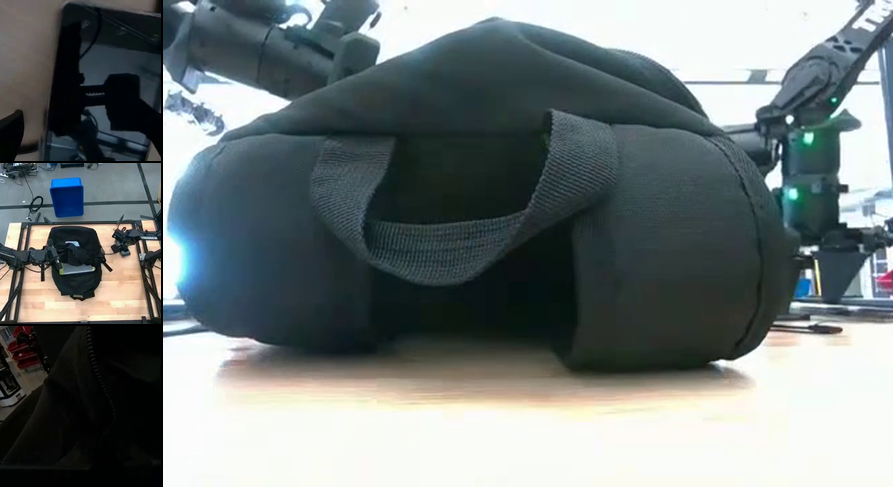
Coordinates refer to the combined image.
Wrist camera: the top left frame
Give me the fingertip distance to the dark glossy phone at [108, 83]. About 2.7 cm.
